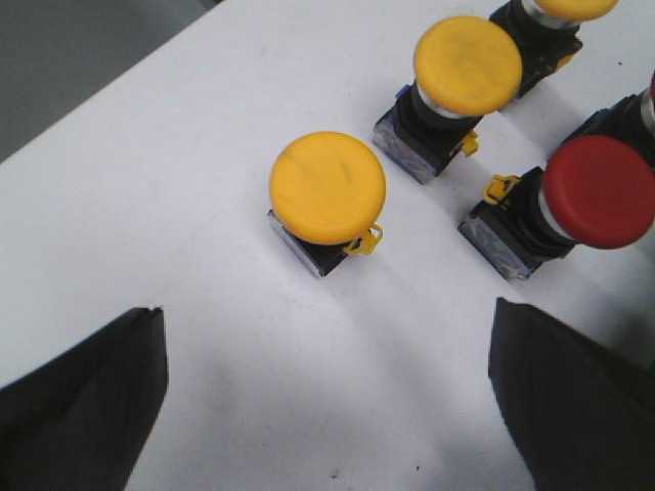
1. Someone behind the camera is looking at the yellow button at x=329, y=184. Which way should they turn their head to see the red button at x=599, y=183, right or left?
right
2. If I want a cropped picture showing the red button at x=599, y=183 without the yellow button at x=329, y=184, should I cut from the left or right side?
left
